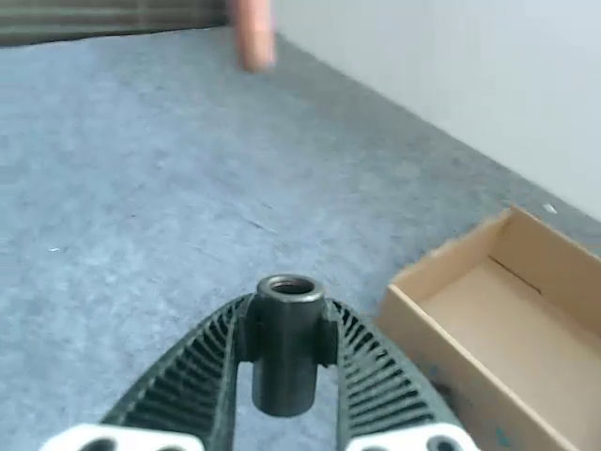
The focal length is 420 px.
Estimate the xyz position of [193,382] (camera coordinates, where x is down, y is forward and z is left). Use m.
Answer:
(0.033, 0.088, 0.024)

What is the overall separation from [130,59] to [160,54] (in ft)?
0.139

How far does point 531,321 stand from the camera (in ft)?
1.025

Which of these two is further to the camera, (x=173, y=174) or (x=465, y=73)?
(x=465, y=73)

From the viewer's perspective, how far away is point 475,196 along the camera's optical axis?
0.431 metres

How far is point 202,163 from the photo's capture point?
0.403 metres

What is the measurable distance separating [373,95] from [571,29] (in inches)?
9.74

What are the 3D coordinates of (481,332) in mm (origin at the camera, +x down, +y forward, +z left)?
(75, 298, -119)

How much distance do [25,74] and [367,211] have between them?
0.423m

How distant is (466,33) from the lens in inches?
18.24

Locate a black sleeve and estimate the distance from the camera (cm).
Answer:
(284,352), 11.6 cm

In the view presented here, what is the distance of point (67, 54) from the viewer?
540mm

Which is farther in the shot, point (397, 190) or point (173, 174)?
point (397, 190)

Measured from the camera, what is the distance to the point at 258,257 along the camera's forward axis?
12.62 inches

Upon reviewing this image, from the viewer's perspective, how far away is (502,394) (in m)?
0.207

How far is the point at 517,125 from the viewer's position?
0.458 m

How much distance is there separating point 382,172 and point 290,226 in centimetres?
13.8

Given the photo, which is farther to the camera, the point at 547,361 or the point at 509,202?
the point at 509,202
